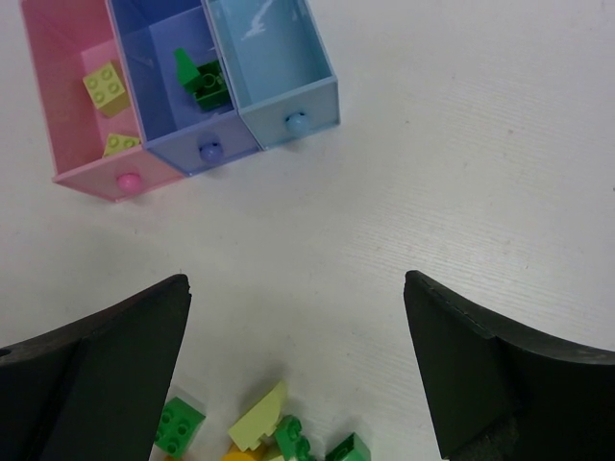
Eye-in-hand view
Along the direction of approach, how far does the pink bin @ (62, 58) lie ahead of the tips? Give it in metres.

0.258

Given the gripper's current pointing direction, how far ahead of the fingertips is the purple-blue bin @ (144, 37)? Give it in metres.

0.279

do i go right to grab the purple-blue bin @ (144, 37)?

No

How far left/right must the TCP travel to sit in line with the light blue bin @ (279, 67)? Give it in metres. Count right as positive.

-0.021

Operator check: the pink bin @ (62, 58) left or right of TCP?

left

